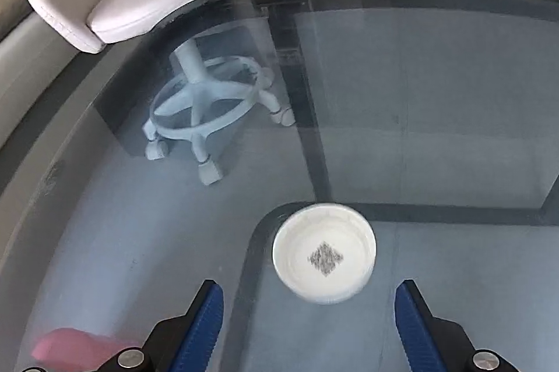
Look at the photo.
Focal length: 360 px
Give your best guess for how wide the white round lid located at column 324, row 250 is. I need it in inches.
1.6 inches

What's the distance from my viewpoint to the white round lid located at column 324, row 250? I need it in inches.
5.5 inches

